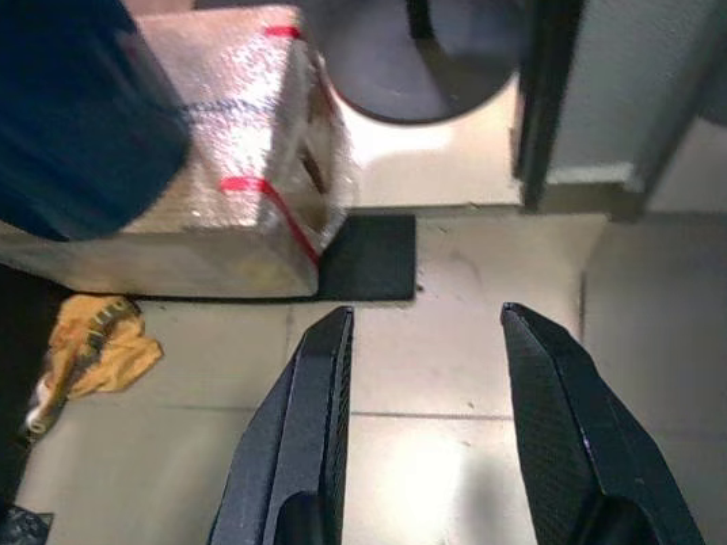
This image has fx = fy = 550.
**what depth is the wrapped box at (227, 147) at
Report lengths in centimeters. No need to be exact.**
62cm

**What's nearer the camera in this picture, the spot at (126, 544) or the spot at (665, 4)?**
The spot at (665, 4)

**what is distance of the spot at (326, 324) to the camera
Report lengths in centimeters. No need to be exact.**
10cm

